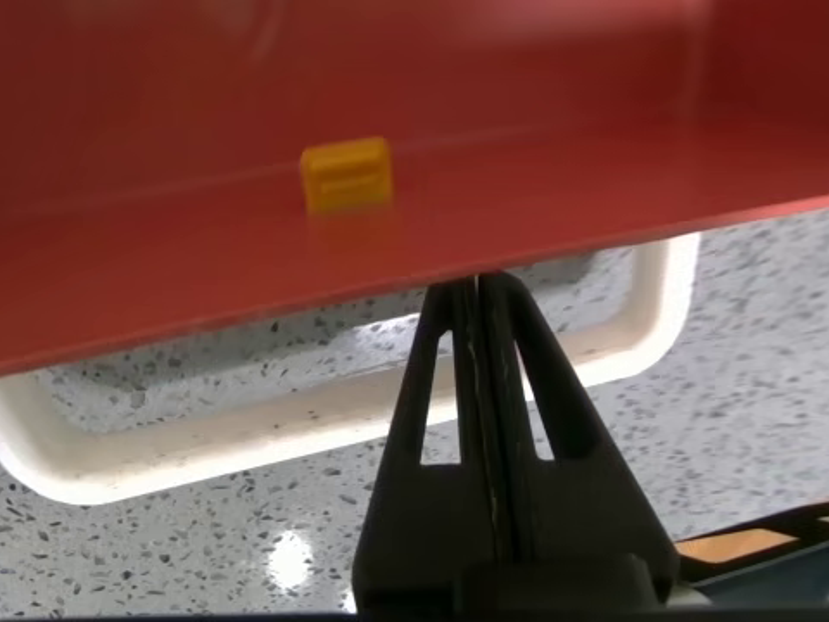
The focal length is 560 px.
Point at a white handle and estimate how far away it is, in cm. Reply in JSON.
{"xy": [83, 467], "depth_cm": 11.2}
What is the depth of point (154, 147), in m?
0.117
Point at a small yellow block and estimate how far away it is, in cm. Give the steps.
Location: (344, 166)
Opposite edges: (302, 182), (389, 168)
Size in pixels = √((389 - 302)² + (182 - 168)²) = 88 px
Physical size ≈ 1.5 cm
Depth = focal length × physical size / size in pixels = 560 × 1.5 / 88 = 9.5 cm
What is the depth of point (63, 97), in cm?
11.0
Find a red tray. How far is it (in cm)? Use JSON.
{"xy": [598, 123], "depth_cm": 13.5}
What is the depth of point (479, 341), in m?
0.100
